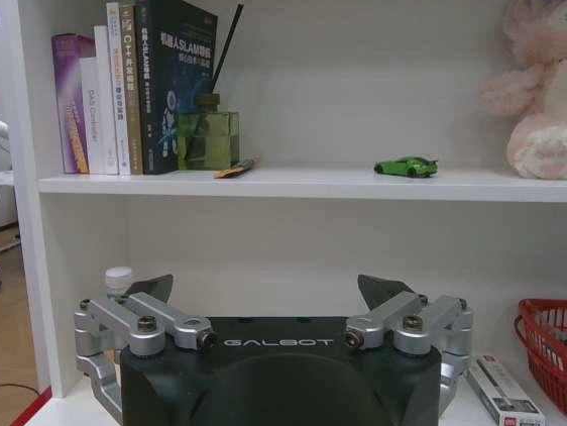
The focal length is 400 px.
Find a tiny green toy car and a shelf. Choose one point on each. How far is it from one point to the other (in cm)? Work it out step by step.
Tiny green toy car: at (406, 167), depth ≈ 50.4 cm
Shelf: at (325, 185), depth ≈ 47.5 cm
Offset across the image ≈ 11.2 cm
Depth offset = 50.4 - 47.5 = 2.9 cm
Distance = √(offset across the image² + depth offset²) = √(11.2² + 2.9²) = 11.6 cm
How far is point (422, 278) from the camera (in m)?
0.705
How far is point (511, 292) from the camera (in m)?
0.679
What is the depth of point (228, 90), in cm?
71.8
